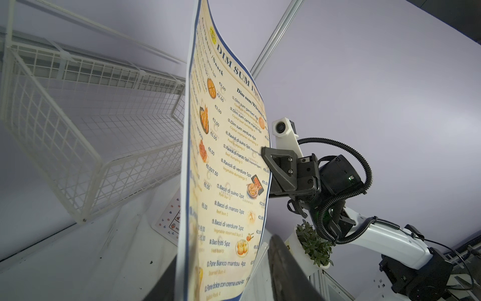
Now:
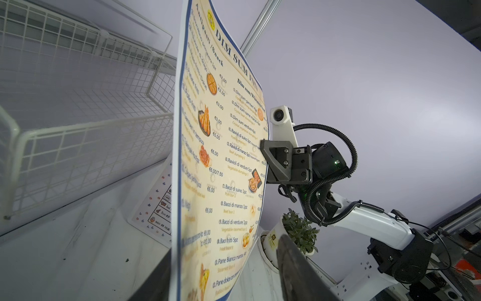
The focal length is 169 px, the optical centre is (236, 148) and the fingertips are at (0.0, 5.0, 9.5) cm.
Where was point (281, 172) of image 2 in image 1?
[286, 180]
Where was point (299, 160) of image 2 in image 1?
[305, 168]
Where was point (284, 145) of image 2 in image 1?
[287, 154]
